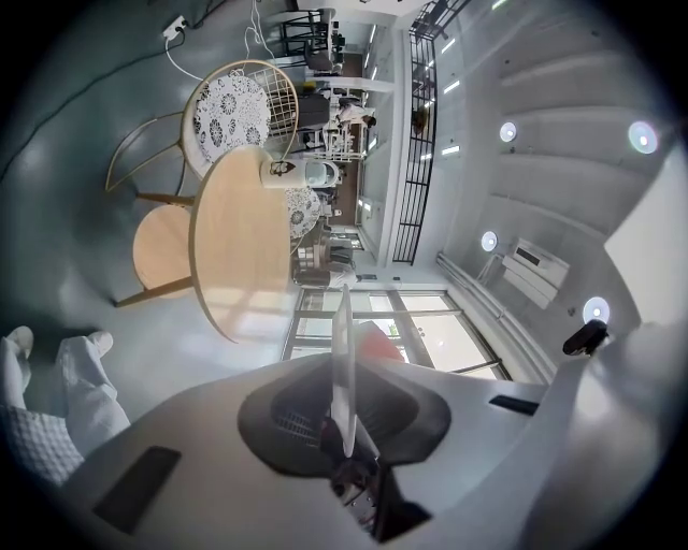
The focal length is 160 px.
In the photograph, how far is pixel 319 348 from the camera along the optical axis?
110.05 inches

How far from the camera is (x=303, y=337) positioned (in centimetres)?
296.6

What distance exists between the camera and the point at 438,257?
4987mm

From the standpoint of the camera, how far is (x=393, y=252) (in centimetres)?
495.9

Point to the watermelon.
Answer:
(380,342)

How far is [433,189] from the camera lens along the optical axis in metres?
4.075

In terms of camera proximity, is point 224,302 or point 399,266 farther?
point 399,266

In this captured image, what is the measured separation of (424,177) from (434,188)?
454 mm

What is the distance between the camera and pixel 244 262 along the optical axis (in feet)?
1.161

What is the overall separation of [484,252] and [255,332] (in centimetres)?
545.1

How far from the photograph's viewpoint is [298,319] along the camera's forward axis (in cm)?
332.8

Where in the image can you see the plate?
(342, 353)

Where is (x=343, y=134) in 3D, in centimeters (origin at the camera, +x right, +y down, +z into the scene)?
(6.1, -355.2, 335.2)

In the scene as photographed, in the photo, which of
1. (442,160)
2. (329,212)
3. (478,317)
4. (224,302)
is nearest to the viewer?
(224,302)

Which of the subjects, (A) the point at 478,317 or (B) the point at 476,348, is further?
(A) the point at 478,317

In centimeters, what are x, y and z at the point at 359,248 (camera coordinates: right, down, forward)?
(67.5, -95.7, 584.2)

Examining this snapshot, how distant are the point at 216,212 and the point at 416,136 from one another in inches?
215.20

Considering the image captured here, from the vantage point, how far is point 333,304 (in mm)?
3789

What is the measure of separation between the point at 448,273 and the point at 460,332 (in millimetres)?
1947
